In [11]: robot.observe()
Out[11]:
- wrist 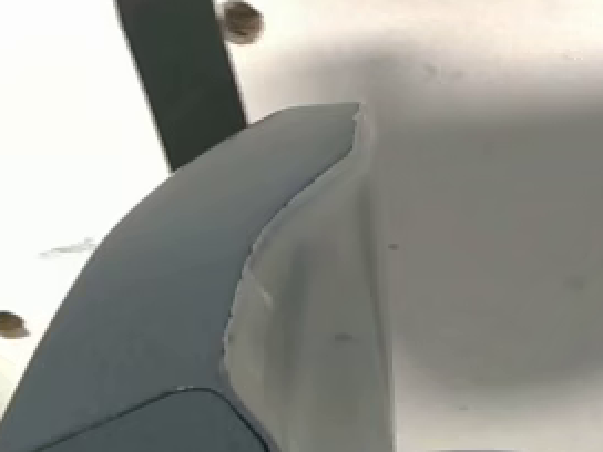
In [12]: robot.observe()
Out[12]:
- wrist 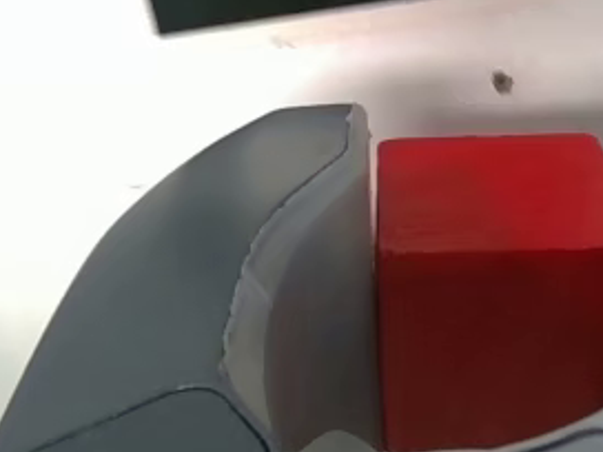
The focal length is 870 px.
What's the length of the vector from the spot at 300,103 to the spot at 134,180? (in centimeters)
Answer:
4.5
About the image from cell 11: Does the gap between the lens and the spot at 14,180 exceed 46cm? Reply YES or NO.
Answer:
NO
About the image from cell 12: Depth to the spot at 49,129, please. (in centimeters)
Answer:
20.3
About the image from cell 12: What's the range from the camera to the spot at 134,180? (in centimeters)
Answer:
20.8
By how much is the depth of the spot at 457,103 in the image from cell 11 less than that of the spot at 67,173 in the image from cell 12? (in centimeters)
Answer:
2.7
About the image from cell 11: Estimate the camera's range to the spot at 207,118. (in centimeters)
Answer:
18.7
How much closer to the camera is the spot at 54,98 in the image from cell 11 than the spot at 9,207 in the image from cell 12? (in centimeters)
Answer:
2.9
